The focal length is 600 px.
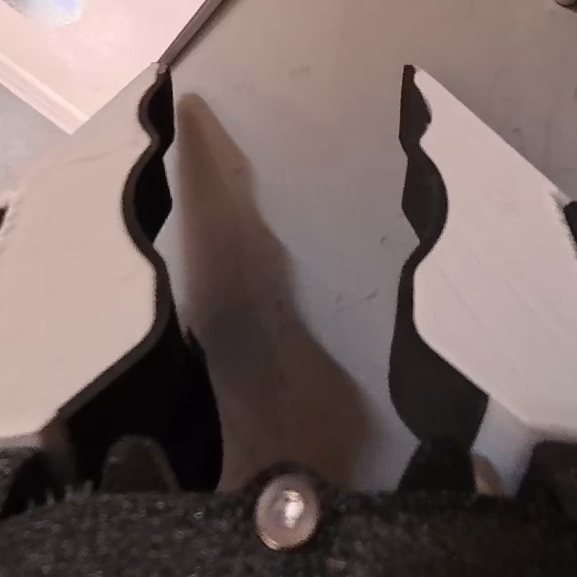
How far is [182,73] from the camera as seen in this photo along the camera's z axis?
0.16 meters

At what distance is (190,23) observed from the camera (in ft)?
0.50

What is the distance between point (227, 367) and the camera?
0.15 m

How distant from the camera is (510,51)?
0.509 feet

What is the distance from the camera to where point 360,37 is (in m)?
0.16

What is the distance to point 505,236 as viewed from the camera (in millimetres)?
86

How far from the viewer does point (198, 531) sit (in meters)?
0.06

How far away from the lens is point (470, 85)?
155 mm
